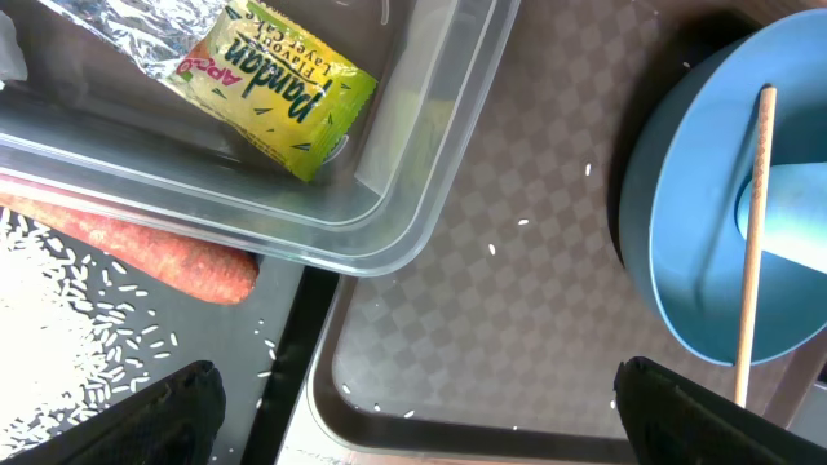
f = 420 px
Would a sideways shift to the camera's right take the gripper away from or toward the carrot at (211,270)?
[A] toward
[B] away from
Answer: B
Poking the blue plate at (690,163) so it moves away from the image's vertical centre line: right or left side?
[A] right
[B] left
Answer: B
